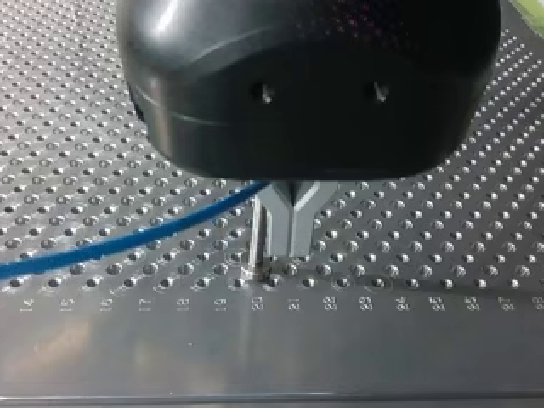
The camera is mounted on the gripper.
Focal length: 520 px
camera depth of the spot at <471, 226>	34 centimeters.
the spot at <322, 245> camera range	32 centimeters.
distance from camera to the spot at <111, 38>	52 centimeters.
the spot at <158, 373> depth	24 centimeters.
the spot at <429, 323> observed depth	28 centimeters.
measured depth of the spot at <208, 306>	27 centimeters.
